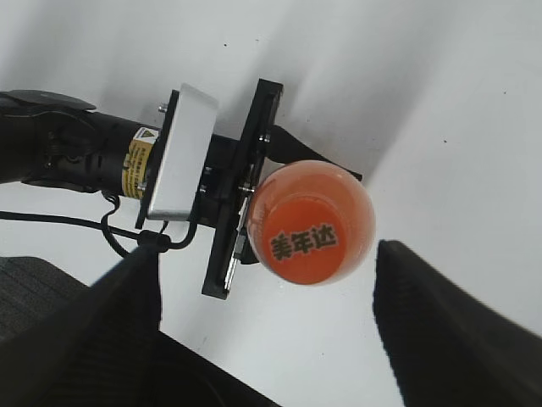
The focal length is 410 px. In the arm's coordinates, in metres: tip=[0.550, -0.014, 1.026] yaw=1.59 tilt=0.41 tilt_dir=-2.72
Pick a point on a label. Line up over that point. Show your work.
Label: pixel (141, 144)
Going straight down, the gripper lands at: (274, 265)
Offset right in the picture: about -0.110 m
Offset up in the picture: about 0.047 m
Picture right, in the arm's axes = (cos(yaw), sin(yaw)) = (cos(1.59), sin(1.59)) = (-0.019, 1.000)
Picture up, in the arm's axes = (-sin(yaw), cos(yaw)) = (-1.000, -0.019)
Move = offset right * picture right + offset up * picture up = -0.110 * (-0.019, 1.000) + 0.047 * (-1.000, -0.019) = (-0.045, -0.111) m
Target = tip + move = (0.550, -0.014) + (-0.045, -0.111) = (0.505, -0.125) m
Length of the move = sqrt((-0.045)^2 + (-0.111)^2) = 0.120 m
Already lined up (within 0.02 m)? 0.120 >= 0.02, so no
